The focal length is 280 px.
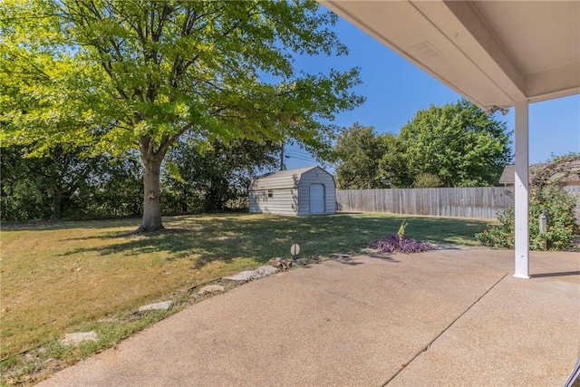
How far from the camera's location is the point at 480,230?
8.80m

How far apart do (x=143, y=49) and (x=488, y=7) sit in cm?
763

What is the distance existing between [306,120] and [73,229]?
8.50 meters

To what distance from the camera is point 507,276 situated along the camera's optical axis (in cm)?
389

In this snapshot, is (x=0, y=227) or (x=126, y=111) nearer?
(x=126, y=111)

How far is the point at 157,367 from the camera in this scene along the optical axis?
2.05 meters

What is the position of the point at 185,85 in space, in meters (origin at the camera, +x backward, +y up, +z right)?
(-7.26, 2.82, -2.74)

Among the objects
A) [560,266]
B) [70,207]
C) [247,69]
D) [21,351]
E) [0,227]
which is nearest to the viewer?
[21,351]

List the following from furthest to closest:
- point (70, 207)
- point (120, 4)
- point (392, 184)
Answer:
1. point (392, 184)
2. point (70, 207)
3. point (120, 4)

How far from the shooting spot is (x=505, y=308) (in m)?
2.89

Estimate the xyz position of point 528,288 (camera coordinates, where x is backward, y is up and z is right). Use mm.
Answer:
(-3428, -1177, 2953)

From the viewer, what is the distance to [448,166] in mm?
22875

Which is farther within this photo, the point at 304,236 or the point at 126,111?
the point at 304,236

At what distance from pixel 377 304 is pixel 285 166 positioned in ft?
59.5

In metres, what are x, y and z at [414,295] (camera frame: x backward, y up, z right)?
(-3.29, -1.22, 1.48)

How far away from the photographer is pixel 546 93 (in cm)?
361

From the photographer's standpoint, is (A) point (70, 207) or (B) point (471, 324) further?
(A) point (70, 207)

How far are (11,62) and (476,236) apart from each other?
1153 centimetres

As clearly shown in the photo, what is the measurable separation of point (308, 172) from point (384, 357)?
13.0 m

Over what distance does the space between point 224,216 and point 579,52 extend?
1372 centimetres

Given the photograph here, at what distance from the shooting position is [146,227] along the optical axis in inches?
329

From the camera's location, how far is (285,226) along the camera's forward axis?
10305 mm

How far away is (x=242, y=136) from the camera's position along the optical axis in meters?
7.84
